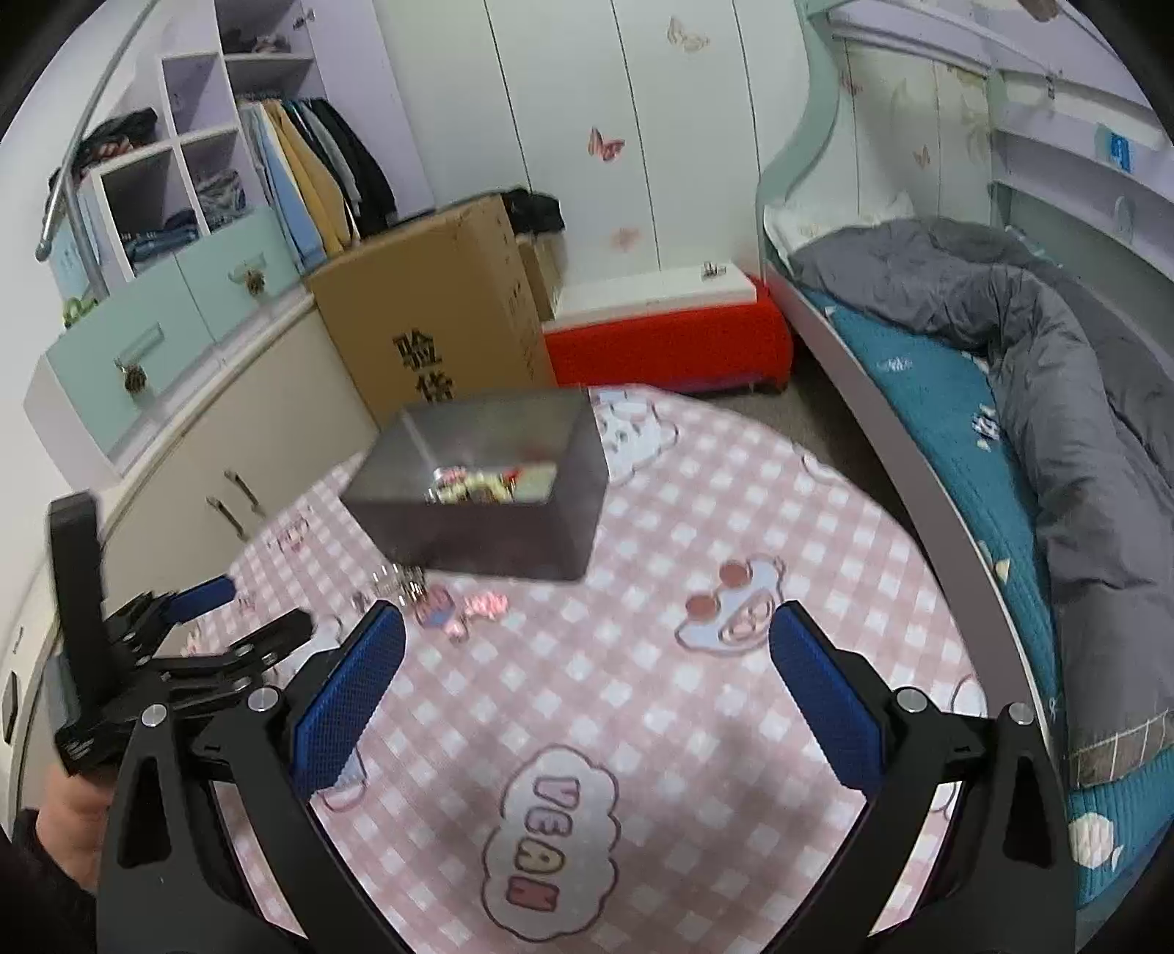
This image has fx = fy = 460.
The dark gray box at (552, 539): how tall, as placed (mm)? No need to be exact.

66 mm

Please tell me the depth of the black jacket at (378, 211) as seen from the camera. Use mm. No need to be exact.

1162 mm

